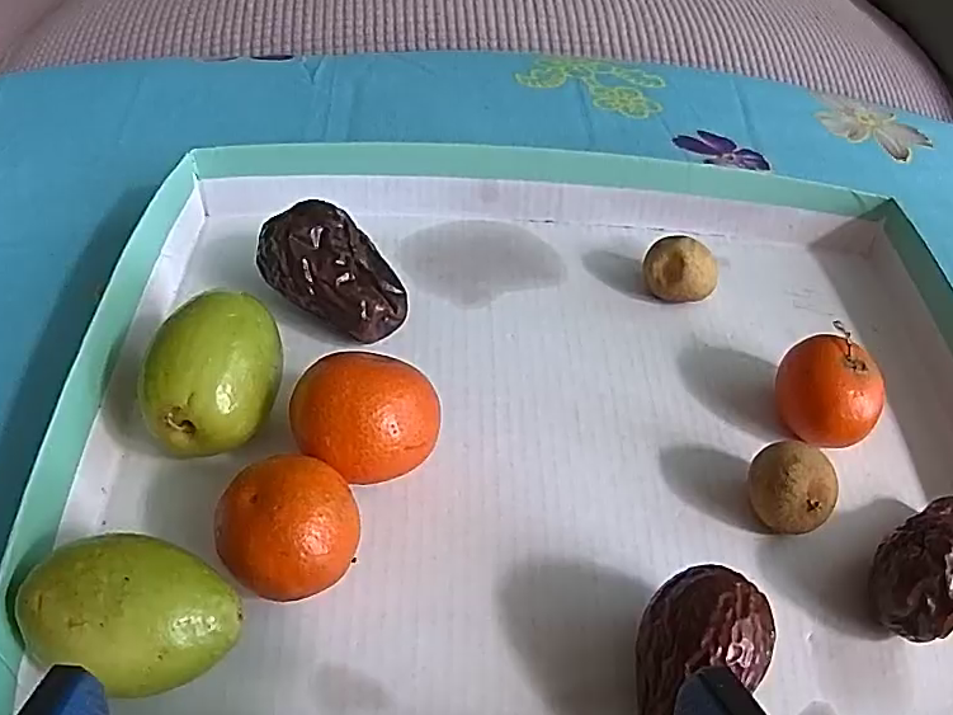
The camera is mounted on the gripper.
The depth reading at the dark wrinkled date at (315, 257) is twenty-four centimetres.
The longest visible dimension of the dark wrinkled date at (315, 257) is five centimetres.
